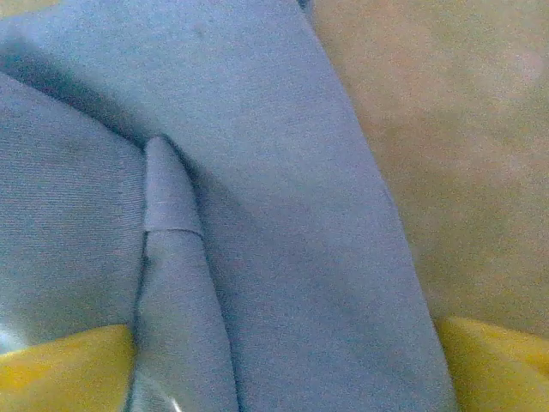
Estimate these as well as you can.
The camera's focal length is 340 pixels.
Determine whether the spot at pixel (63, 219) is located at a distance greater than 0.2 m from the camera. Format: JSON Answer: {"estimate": false}
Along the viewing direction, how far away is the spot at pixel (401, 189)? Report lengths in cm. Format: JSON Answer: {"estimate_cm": 9.1}
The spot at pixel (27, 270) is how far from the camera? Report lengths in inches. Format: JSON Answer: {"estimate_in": 3.2}
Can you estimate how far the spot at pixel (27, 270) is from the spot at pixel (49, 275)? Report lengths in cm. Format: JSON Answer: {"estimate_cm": 0.5}
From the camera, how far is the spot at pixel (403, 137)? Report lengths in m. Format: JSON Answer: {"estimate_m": 0.089}
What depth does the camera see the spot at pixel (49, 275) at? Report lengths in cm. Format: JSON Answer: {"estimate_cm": 8.3}
